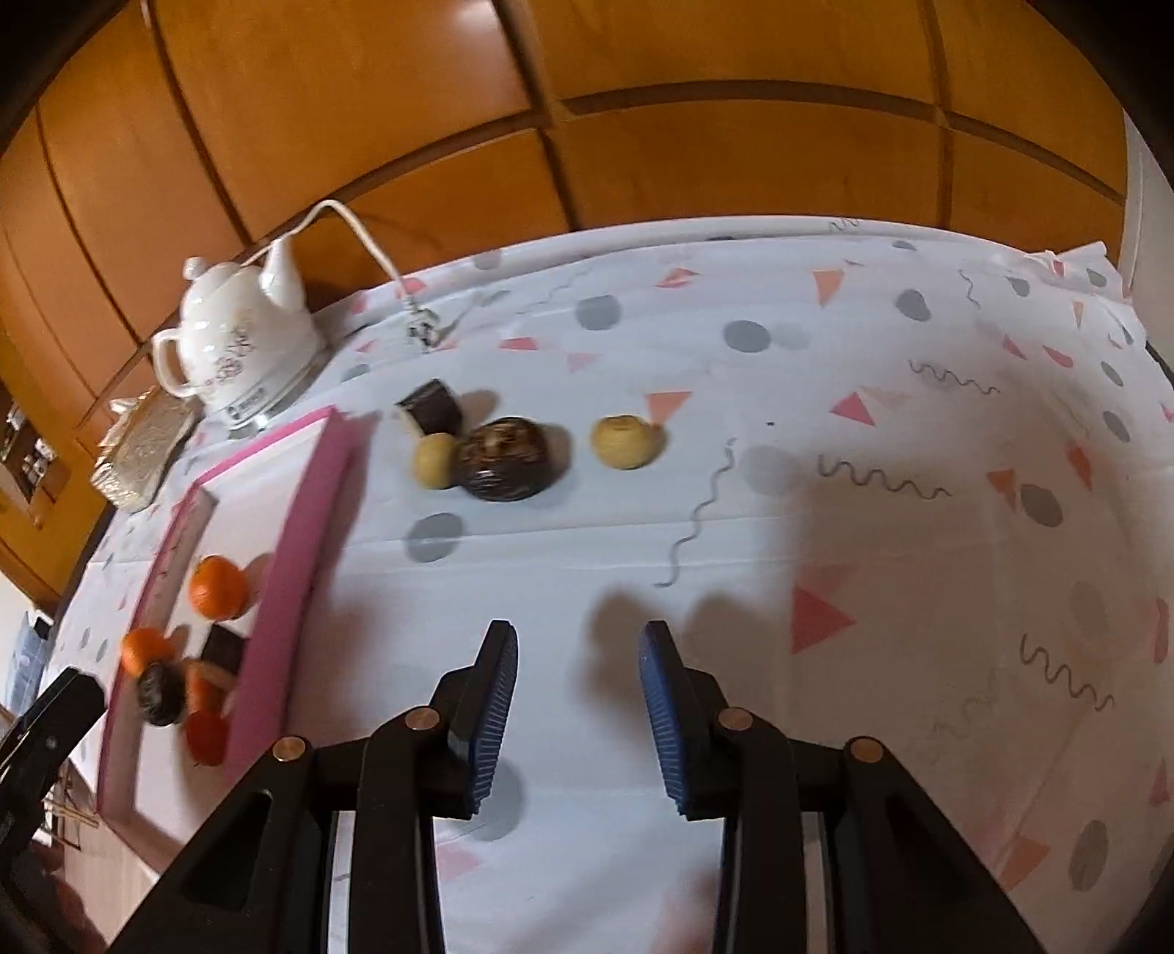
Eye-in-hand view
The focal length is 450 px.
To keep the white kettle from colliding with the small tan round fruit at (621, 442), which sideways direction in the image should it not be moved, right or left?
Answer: right
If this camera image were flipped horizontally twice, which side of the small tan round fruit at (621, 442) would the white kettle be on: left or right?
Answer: left
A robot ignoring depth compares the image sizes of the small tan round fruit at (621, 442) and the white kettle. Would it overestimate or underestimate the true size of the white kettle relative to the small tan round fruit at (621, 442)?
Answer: underestimate
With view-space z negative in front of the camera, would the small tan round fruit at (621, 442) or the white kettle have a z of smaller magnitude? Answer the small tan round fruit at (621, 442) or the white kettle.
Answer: the small tan round fruit
